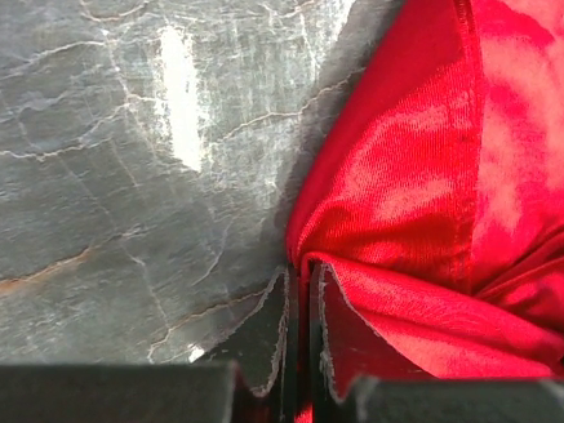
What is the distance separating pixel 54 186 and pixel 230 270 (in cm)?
5.1

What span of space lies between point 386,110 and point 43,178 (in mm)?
88

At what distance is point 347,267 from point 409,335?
0.140 feet

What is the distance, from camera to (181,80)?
0.384ft

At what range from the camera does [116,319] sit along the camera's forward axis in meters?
0.13

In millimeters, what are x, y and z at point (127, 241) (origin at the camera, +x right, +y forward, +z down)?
(-37, 125, 7)

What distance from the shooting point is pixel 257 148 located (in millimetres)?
133

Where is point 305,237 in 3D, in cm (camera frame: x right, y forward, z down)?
(0.7, 14.4, 0.8)

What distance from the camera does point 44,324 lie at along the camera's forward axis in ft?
0.40

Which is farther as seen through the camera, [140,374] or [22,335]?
[22,335]

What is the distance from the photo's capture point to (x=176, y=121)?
120mm

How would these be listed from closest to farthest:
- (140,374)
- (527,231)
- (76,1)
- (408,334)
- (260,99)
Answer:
(140,374) → (76,1) → (260,99) → (408,334) → (527,231)

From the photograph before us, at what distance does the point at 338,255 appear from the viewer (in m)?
0.15

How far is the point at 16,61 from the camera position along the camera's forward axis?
0.10m

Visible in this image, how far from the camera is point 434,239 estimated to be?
0.17 m

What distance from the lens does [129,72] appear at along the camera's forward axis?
0.11 meters

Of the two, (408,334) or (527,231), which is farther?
(527,231)

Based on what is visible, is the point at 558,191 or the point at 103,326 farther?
the point at 558,191

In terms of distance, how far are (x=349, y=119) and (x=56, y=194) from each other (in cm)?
7.6

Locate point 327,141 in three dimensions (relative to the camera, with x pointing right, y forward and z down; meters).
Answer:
(0.013, 0.142, -0.020)

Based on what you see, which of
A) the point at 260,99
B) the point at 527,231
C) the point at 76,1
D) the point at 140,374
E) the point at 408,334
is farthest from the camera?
the point at 527,231

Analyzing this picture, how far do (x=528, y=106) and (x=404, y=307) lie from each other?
84 mm

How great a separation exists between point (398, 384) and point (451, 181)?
0.464ft
